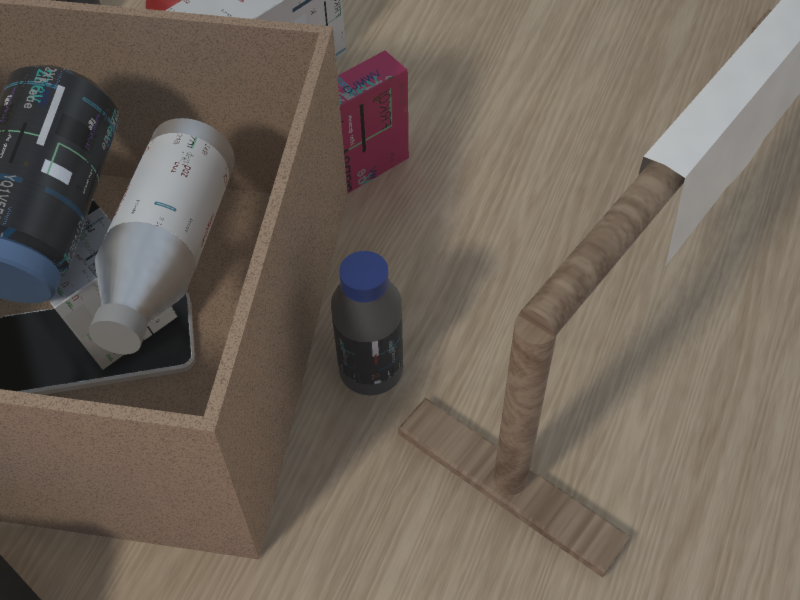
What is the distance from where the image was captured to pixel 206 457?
52.4 cm

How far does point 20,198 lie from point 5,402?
14.4cm

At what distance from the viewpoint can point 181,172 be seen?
63.3 centimetres

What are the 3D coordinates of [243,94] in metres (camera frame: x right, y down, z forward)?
(-0.110, -0.145, 0.721)

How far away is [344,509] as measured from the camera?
65.5 centimetres

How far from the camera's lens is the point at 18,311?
0.74 m

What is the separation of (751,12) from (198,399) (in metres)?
0.61

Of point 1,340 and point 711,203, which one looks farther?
point 1,340

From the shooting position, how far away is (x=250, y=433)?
57.3 cm

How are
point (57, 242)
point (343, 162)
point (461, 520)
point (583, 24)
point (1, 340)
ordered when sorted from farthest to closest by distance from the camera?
point (583, 24) > point (343, 162) > point (1, 340) > point (461, 520) > point (57, 242)

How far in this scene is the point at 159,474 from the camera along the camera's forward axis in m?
0.55

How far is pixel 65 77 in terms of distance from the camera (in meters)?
0.63

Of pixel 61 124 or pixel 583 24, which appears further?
pixel 583 24

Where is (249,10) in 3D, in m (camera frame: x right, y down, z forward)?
(-0.117, -0.226, 0.797)

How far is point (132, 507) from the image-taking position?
1.961ft

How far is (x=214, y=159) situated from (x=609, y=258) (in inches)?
10.69

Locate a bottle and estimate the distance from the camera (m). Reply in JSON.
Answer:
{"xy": [159, 230], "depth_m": 0.601}

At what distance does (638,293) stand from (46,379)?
424 millimetres
